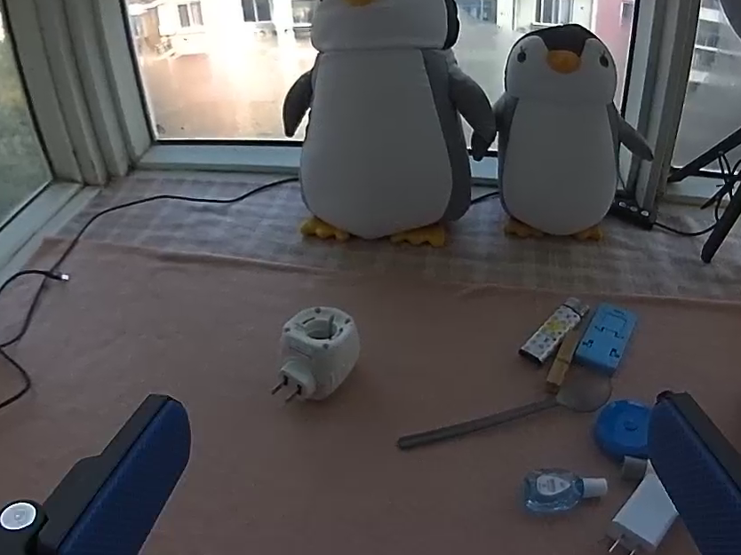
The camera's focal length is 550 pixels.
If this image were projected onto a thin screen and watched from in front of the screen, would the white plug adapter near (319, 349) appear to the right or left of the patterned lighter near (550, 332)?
left
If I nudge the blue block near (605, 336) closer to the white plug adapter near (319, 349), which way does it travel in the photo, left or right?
left
